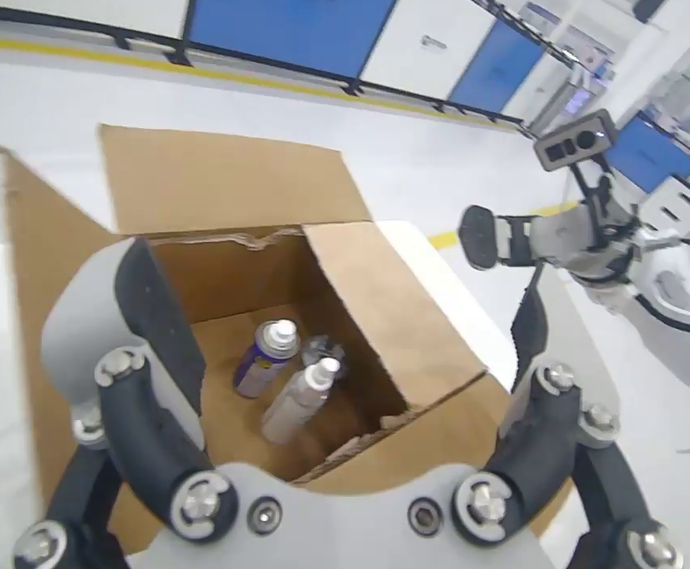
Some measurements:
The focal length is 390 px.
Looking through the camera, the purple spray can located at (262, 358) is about 39.6 cm away.
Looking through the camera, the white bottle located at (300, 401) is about 38.0 cm away.
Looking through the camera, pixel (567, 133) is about 34.3 cm away.
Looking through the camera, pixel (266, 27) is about 219.3 cm away.
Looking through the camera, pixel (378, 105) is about 308.4 cm away.
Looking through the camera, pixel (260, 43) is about 225.8 cm away.
